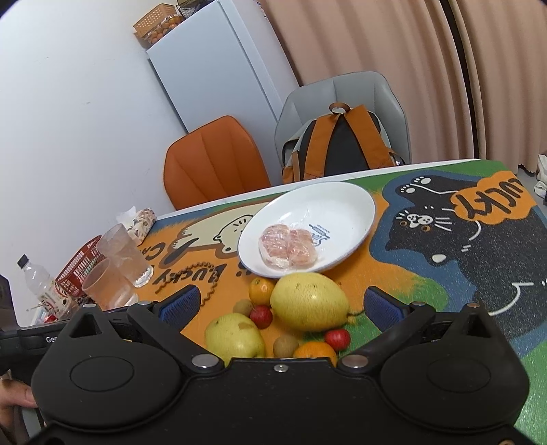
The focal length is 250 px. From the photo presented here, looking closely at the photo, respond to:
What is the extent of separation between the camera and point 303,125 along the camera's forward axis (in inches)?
33.90

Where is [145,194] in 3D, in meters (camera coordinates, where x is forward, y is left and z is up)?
(1.025, 0.609, 0.140)

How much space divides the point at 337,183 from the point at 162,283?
1.228 ft

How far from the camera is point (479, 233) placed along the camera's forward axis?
0.256 metres

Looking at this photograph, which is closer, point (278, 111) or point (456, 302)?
point (456, 302)

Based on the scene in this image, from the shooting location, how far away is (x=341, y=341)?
219 mm

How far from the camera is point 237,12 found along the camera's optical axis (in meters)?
0.791

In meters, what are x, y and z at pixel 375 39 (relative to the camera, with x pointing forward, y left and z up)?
(1.044, -0.517, 1.014)

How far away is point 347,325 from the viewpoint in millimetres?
251

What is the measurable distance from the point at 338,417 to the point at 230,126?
117.7 cm

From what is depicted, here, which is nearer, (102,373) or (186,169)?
(102,373)

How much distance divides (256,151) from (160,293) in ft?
2.591

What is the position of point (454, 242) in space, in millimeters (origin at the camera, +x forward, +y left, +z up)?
(268, -219, -21)

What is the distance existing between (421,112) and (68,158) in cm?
176.7

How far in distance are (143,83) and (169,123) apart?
0.885ft

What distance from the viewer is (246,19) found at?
855mm

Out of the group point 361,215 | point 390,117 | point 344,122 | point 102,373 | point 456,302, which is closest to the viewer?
point 102,373

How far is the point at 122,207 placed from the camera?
91.6 cm

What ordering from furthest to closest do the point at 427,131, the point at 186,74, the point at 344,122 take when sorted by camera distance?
1. the point at 427,131
2. the point at 186,74
3. the point at 344,122

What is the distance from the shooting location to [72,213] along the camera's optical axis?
70.6 cm

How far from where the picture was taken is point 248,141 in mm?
1059

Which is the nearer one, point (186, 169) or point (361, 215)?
point (361, 215)

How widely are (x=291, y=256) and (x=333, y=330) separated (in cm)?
12.4
